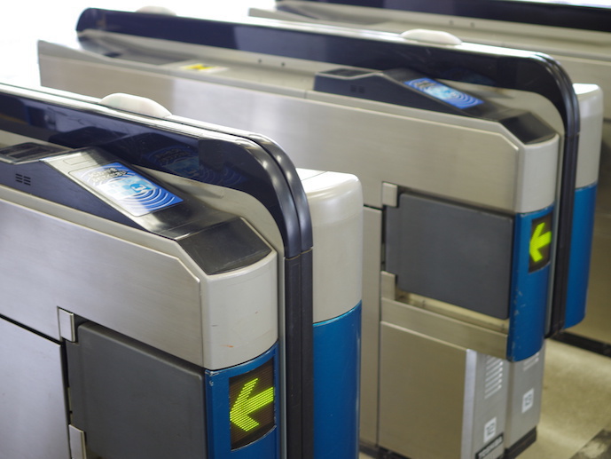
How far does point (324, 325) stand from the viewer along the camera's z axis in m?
1.38

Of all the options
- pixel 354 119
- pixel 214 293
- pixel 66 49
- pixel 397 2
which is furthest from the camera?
pixel 397 2

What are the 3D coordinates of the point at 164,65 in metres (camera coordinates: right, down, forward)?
(-0.40, -0.46, 2.33)

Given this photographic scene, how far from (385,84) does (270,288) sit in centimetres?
88

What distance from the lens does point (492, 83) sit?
6.45 ft

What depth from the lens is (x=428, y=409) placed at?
6.99 feet

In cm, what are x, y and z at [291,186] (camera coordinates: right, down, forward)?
(-2, -6, 126)

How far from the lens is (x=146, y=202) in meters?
1.29

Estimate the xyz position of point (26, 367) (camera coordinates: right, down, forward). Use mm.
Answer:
(-497, 246, 1469)

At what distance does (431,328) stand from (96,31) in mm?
1461

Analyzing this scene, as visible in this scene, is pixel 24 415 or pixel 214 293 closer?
pixel 214 293

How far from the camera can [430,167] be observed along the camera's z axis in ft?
6.24

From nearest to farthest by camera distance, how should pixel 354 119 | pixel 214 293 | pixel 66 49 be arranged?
pixel 214 293 < pixel 354 119 < pixel 66 49

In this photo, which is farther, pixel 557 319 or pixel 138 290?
pixel 557 319

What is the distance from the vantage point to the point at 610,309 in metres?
2.85

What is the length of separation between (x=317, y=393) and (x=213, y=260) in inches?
14.0

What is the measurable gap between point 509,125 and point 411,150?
236 mm

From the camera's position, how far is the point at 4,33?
2550 millimetres

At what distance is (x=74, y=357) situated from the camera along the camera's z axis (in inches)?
54.4

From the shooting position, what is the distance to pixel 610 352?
9.52 feet

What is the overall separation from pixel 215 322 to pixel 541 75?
3.52 ft

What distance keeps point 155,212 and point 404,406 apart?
1.14m

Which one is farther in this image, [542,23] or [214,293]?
[542,23]
